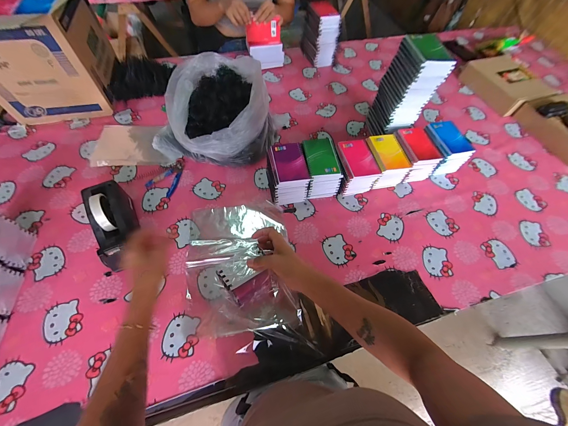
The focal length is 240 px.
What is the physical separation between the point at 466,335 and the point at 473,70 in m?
1.40

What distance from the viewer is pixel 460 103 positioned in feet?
3.23

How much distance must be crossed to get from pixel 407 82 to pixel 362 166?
0.26 meters

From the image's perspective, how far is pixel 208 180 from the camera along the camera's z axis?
720 mm

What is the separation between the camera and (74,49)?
68.5 centimetres

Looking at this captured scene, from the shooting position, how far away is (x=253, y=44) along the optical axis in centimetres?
97.7

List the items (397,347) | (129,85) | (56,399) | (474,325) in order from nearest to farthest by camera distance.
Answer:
(397,347) → (56,399) → (129,85) → (474,325)

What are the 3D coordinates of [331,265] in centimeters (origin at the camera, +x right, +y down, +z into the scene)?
(12.1, 13.4, 60.6)

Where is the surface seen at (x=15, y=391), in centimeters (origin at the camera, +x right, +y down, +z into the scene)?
(-50.8, 33.8, 45.1)

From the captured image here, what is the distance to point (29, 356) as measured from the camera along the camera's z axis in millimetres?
482

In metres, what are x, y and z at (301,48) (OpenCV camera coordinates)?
(0.084, -0.779, 1.131)

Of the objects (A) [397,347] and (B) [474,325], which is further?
(B) [474,325]

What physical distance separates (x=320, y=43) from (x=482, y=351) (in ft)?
6.03

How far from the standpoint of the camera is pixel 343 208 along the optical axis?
27.31 inches

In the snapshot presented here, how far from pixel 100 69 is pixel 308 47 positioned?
2.660ft

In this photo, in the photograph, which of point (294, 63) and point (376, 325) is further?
point (294, 63)

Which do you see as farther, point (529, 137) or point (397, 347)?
point (529, 137)

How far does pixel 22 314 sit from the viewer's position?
0.52 m

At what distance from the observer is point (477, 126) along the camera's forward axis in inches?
36.72

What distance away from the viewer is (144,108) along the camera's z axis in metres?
0.89

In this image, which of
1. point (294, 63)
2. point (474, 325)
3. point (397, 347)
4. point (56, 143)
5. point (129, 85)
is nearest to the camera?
point (397, 347)

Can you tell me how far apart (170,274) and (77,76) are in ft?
2.25

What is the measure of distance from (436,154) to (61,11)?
3.632 ft
